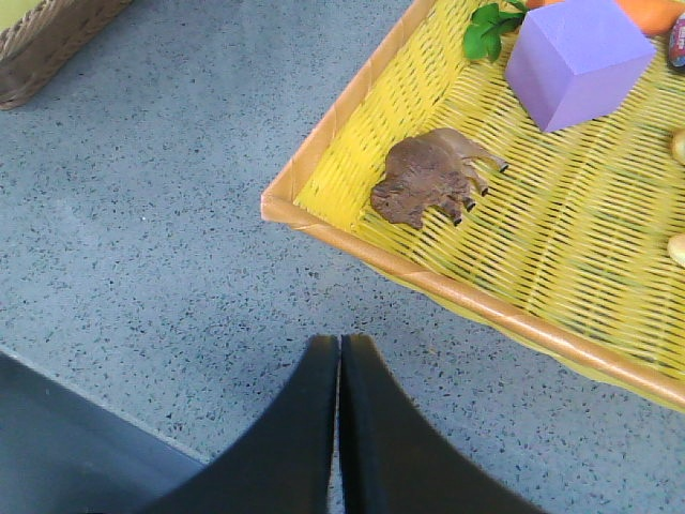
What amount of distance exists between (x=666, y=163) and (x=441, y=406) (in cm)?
23.2

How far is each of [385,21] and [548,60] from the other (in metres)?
0.146

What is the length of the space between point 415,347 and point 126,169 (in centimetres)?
22.2

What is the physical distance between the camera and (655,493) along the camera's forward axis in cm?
25.9

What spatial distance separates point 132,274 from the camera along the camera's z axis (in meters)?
0.317

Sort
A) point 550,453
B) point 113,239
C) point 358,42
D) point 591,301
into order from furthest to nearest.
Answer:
point 358,42, point 113,239, point 591,301, point 550,453

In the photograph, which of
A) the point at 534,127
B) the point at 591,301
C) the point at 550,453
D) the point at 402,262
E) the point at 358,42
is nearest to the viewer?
the point at 402,262

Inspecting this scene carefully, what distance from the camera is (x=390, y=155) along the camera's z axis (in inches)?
12.69

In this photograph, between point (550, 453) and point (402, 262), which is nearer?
point (402, 262)

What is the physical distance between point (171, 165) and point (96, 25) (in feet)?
0.502

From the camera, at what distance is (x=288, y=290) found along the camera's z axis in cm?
31.2

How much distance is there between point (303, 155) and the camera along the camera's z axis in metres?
0.271

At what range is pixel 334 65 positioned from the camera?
1.335 ft

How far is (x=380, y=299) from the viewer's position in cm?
31.0

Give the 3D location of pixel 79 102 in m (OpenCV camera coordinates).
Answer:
(-0.186, -0.102, 0.381)

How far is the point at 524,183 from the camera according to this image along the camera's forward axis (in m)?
0.346

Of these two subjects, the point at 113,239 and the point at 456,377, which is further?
the point at 113,239

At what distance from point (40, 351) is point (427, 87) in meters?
0.289

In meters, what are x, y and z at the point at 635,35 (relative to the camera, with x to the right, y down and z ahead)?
(0.189, -0.133, 0.338)

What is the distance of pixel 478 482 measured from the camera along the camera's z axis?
6.4cm

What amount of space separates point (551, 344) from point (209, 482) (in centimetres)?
19.8

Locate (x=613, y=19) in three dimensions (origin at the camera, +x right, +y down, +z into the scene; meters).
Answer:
(0.178, -0.145, 0.344)

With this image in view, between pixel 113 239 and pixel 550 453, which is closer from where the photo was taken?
pixel 550 453
